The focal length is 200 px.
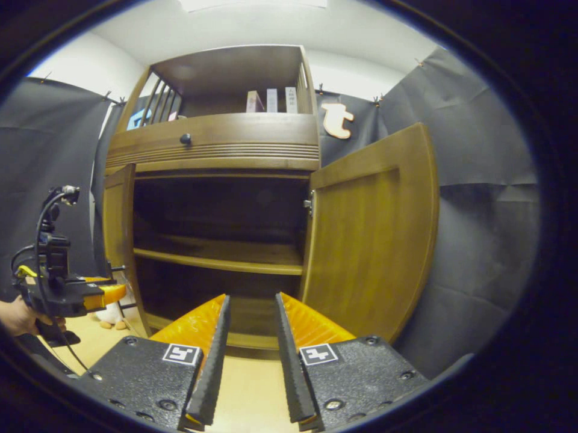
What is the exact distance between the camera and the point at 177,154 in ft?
1.046

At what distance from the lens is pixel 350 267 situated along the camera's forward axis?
0.204 meters

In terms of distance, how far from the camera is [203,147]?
0.324 m

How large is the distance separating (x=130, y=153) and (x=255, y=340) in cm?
64.6

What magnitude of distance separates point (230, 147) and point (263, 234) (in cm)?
39.7

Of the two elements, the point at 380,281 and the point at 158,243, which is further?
the point at 158,243

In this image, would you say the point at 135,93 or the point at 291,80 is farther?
the point at 291,80

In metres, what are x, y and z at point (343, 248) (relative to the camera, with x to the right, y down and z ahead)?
(0.067, 0.042, 0.226)

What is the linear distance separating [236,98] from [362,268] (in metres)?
0.859

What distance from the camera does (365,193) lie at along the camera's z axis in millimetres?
184

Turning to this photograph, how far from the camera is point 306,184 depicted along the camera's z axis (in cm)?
40.6

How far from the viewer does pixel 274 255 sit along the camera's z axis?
18.77 inches

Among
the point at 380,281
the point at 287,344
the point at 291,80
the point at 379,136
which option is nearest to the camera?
the point at 287,344

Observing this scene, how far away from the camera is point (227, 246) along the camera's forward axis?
0.534 meters

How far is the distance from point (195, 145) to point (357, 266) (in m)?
0.357

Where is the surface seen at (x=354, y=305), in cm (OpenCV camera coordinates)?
(7.4, 10.4, 17.6)

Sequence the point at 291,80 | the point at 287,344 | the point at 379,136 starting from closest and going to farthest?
the point at 287,344
the point at 291,80
the point at 379,136

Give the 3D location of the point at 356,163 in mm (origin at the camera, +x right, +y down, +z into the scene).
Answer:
(76, -65, 196)

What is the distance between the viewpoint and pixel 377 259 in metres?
0.157

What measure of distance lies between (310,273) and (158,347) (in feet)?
1.018

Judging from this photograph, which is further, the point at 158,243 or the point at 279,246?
the point at 279,246

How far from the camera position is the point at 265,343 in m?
0.432

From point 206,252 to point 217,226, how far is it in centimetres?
21.9
